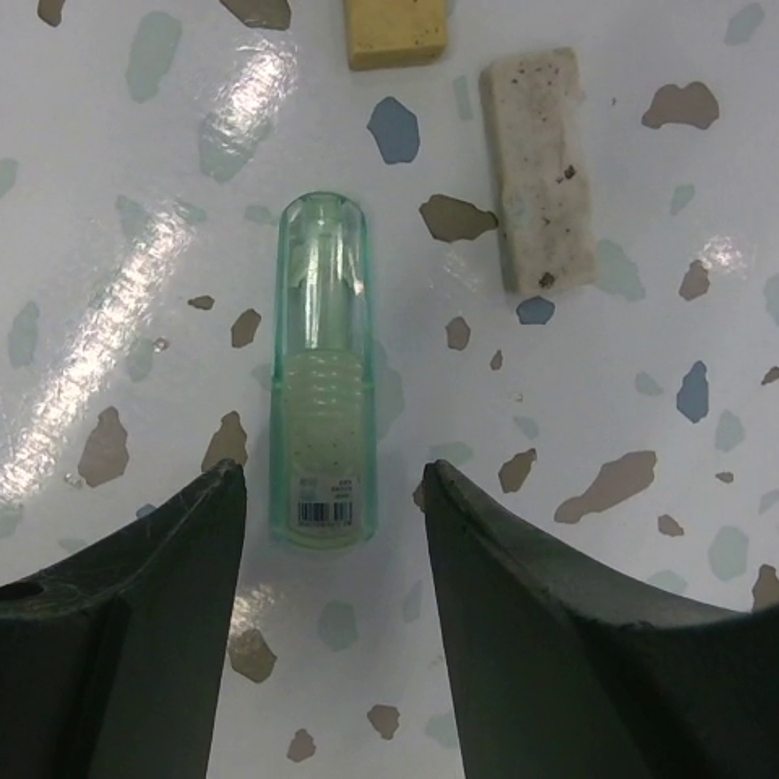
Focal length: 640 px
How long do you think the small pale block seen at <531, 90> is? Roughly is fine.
0.05 m
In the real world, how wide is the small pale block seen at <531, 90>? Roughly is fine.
0.02 m
